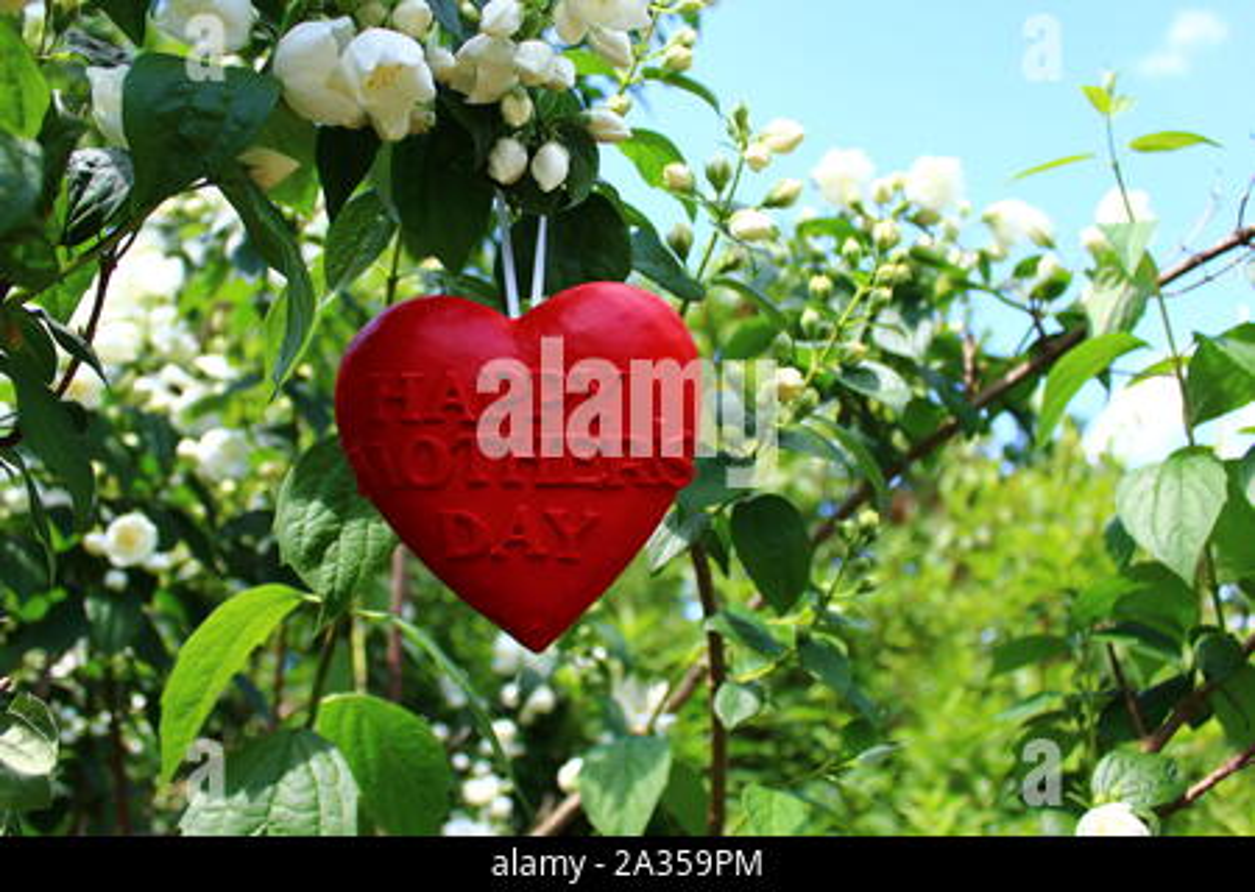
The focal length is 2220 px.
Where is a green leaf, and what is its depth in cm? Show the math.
Position in the image: (216, 664)
Edges: (163, 779), (271, 586)
Apparent size = √((271 − 163)² + (779 − 586)²) = 221 px
Real size ≈ 5.7 cm
Depth = focal length × real size ÷ apparent size = 2220 × 5.7 ÷ 221 = 57.3 cm
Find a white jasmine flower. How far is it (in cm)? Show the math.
Position in the image: (319, 73)
Edges: (305, 23), (333, 124)
Apparent size = √((333 − 305)² + (124 − 23)²) = 105 px
Real size ≈ 2.1 cm
Depth = focal length × real size ÷ apparent size = 2220 × 2.1 ÷ 105 = 44.4 cm
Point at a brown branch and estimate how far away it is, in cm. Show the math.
Position in the image: (715, 689)
Edges: (701, 544), (720, 834)
Apparent size = √((720 − 701)² + (834 − 544)²) = 291 px
Real size ≈ 8.9 cm
Depth = focal length × real size ÷ apparent size = 2220 × 8.9 ÷ 291 = 67.9 cm
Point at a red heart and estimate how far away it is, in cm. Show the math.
Position in the image: (514, 500)
Edges: (369, 324), (634, 553)
Apparent size = √((634 − 369)² + (553 − 324)²) = 350 px
Real size ≈ 7.5 cm
Depth = focal length × real size ÷ apparent size = 2220 × 7.5 ÷ 350 = 47.6 cm
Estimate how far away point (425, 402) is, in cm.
46.8
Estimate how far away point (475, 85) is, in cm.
46.8
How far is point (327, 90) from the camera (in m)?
0.451
